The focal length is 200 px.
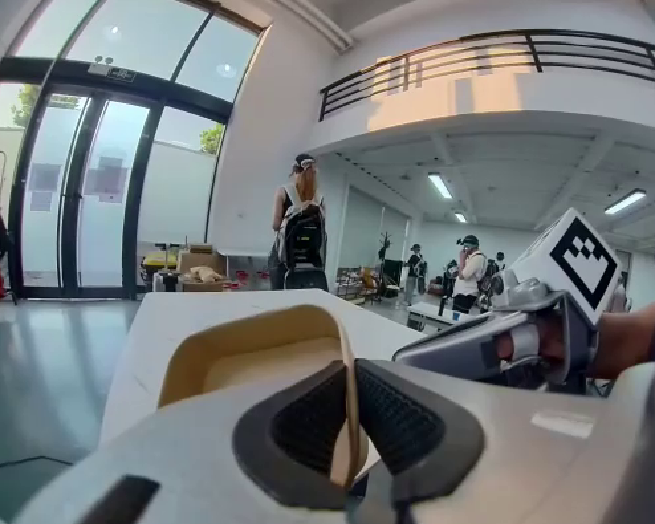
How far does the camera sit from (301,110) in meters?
2.892

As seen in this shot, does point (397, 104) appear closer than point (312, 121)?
Yes

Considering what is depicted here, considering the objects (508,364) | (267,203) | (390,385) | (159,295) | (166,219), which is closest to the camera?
(390,385)

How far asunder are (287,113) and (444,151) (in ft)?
8.056

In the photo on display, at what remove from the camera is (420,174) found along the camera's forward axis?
3.504 m

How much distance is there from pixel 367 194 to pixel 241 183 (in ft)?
9.009

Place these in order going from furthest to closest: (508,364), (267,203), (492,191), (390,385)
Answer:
(492,191) → (267,203) → (508,364) → (390,385)

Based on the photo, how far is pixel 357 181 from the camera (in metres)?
4.018

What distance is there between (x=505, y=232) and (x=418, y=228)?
8.008 ft

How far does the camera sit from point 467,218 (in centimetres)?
452.5

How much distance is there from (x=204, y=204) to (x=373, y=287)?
375.6 cm

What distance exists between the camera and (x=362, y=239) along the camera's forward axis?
14.826 ft

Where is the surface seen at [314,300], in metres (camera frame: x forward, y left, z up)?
(0.781, 0.050, -0.152)

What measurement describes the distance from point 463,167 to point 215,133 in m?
3.951

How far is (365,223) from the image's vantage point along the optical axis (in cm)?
449.7

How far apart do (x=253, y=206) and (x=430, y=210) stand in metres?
4.294

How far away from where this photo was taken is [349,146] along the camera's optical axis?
2.646 metres

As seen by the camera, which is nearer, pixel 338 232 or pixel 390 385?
pixel 390 385

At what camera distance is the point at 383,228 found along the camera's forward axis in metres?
4.790

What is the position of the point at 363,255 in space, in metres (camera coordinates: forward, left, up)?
(4.615, -0.852, 0.158)

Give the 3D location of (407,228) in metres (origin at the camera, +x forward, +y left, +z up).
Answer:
(5.011, -2.117, 0.890)

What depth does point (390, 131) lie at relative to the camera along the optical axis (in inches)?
81.27

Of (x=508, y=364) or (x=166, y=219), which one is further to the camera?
(x=166, y=219)
